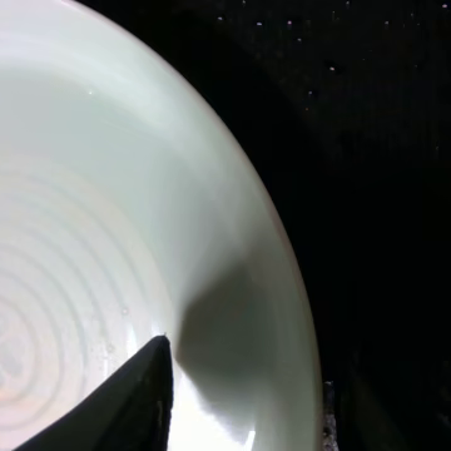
Q: left/right distance from the fingertips to the plate at 39,226
Use centimetres. No need to be exact.
A: 5 centimetres left
Q: How far must you still advance to be level with the plate at 39,226 in centimetres? No need to be exact.
A: about 2 centimetres
Q: Tell me the up/down offset of the plate at 39,226 relative to the end effector's line of sight in the wrist image. Use centimetres. No need to be exact.
A: 3 centimetres up
